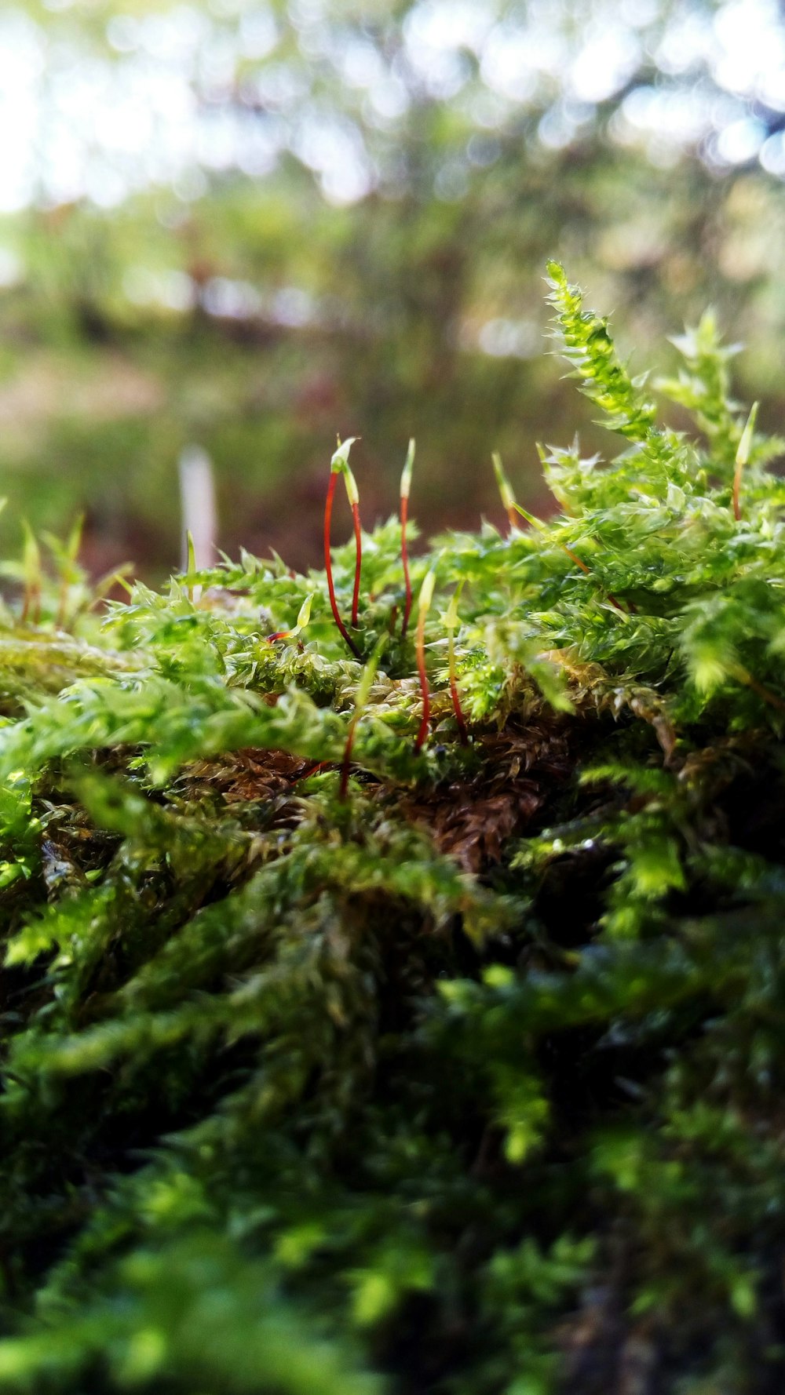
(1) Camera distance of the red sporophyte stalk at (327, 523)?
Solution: 7.8 cm
